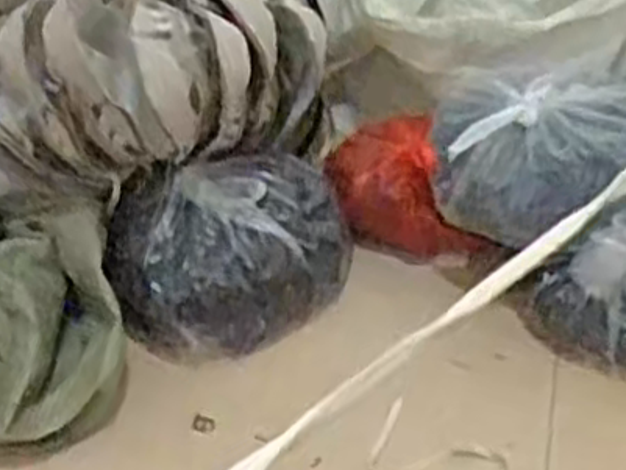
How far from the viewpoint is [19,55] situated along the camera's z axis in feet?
3.356

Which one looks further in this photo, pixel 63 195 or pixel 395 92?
pixel 395 92

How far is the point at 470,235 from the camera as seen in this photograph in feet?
3.780

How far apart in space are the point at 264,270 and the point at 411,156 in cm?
20.0

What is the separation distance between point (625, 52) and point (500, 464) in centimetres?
51.4

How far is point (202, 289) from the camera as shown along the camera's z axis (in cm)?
108.4

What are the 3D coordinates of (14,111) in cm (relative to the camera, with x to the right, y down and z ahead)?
(-32.0, -13.3, 112.8)

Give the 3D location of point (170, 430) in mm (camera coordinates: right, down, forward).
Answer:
(-146, 201, 1089)

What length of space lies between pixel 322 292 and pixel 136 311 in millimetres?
193

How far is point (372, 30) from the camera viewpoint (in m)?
1.233

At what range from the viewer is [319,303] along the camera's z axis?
1110mm

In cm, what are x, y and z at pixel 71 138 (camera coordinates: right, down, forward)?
(-25.7, -10.3, 112.2)

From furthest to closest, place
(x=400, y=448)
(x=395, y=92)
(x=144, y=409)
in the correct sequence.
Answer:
(x=395, y=92) → (x=144, y=409) → (x=400, y=448)

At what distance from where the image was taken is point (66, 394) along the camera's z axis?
3.526 ft

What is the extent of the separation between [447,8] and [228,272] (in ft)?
1.306

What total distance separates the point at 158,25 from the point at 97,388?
39.0 cm

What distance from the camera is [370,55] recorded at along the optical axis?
1284 millimetres

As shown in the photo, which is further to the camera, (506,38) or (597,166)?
(506,38)

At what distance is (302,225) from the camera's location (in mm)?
1131

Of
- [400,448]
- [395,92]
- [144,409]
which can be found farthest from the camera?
[395,92]

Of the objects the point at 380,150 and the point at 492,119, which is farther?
the point at 380,150

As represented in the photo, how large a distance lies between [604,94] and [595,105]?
0.075ft

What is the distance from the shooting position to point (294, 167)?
3.812ft
